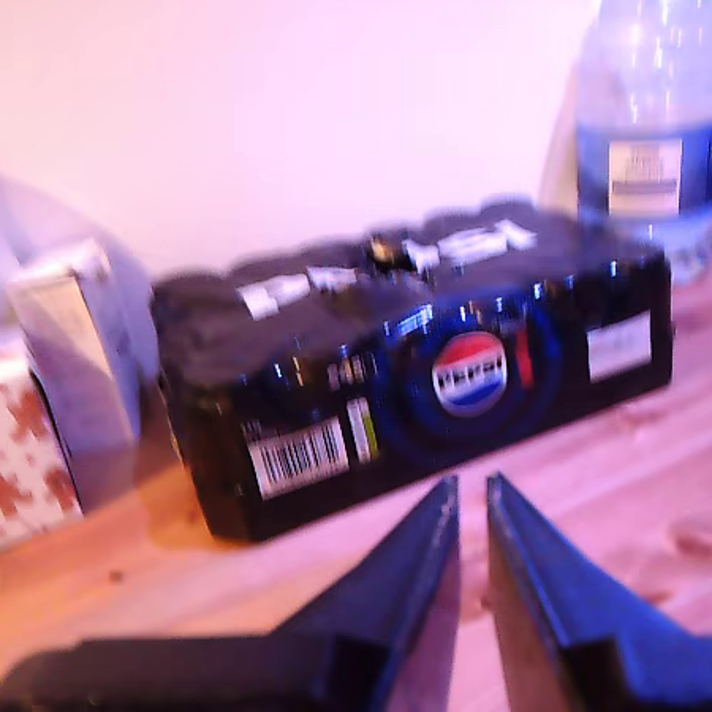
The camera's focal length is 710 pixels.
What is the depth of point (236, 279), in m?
0.597
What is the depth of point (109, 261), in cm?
63.5
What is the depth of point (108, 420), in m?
0.590
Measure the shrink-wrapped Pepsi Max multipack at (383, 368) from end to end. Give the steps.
Actual span: about 38.2 cm
Opposite edges: (170, 418), (670, 303)
Apparent span = sqrt((670 - 170)^2 + (418 - 303)^2) = 513 px
